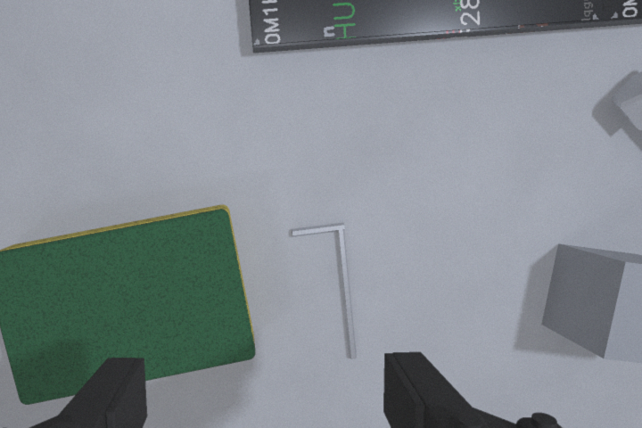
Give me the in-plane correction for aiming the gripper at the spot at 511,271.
Right 4.7 inches; up 0.3 inches
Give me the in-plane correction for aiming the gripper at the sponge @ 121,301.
Left 2.3 inches; up 0.2 inches
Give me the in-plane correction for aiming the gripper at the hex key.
Right 1.5 inches; up 0.3 inches
